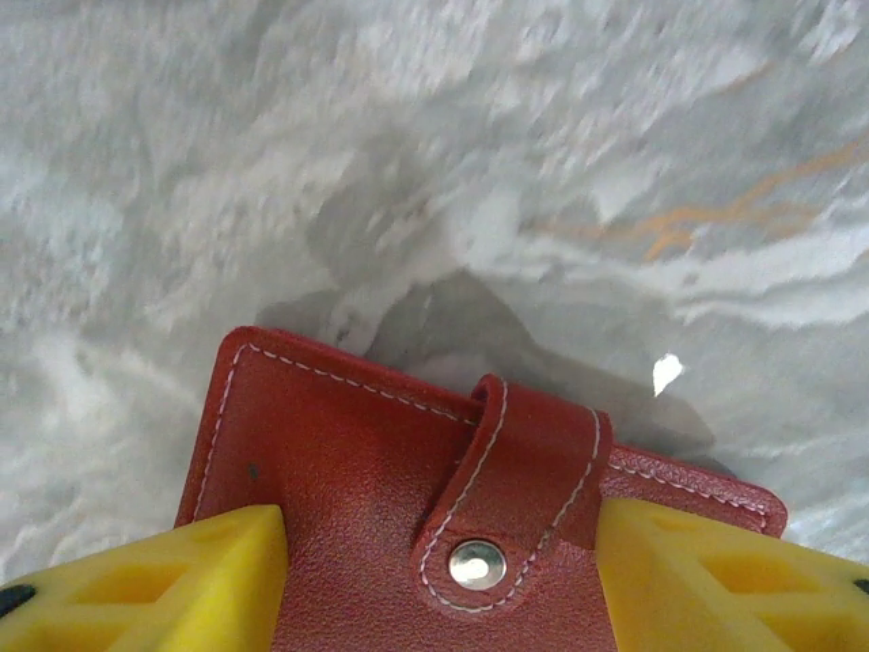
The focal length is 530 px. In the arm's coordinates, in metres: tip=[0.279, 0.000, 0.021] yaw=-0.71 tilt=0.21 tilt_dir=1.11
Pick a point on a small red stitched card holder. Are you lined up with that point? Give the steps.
Small red stitched card holder: at (390, 469)
Where the gripper would land: (442, 527)
Gap right in the image ≈ -0.008 m
Gap up in the image ≈ 0.013 m
Image right, in the arm's axes = (cos(yaw), sin(yaw)) = (cos(-0.71), sin(-0.71)) = (0.758, -0.652)
Image up, in the arm's axes = (-sin(yaw), cos(yaw)) = (0.652, 0.758)
Move = gap right · image right + gap up · image up = -0.008 · (0.758, -0.652) + 0.013 · (0.652, 0.758) = (0.002, 0.015) m
Target = tip + move = (0.279, 0.000) + (0.002, 0.015) = (0.281, 0.015) m
Length of the move = √(0.002² + 0.015²) = 0.015 m
Lined up (within 0.02 m)? 0.015 < 0.02, so yes
